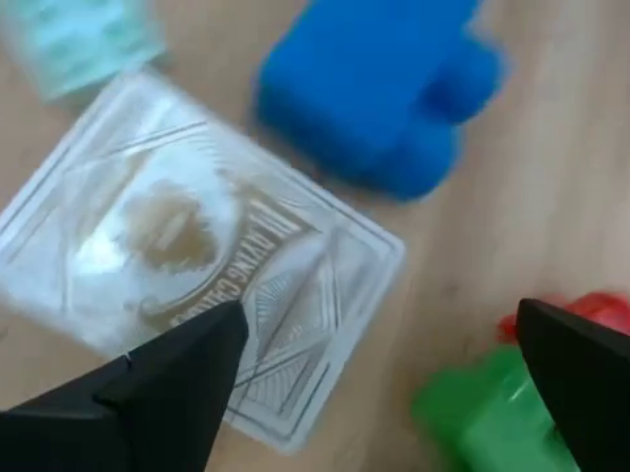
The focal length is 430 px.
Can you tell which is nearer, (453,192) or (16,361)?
(16,361)

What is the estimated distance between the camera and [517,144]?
13.9 centimetres

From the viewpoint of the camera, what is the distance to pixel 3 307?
0.366 ft

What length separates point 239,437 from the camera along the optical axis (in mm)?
123

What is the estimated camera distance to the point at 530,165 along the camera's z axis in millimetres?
140

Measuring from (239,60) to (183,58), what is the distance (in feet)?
0.050

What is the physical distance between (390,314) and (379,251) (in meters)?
0.020

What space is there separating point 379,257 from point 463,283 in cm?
3.0

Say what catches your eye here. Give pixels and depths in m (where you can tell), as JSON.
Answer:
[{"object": "blue block", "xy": [372, 91], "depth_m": 0.122}, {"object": "white card", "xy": [176, 289], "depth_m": 0.118}, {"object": "green block", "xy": [484, 413]}, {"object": "red block", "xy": [596, 315]}]

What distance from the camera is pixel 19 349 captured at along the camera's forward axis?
112 millimetres

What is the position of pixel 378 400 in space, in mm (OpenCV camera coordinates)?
(20, 51, 131)

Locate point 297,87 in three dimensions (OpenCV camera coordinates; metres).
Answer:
(-0.005, -0.041, 0.118)

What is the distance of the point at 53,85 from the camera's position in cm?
11.3

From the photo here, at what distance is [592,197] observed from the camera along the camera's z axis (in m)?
0.145

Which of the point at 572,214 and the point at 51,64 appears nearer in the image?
the point at 51,64

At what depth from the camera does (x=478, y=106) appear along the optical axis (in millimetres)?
134

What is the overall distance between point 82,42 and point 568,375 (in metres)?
0.141

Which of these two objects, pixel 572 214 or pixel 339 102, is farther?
pixel 572 214
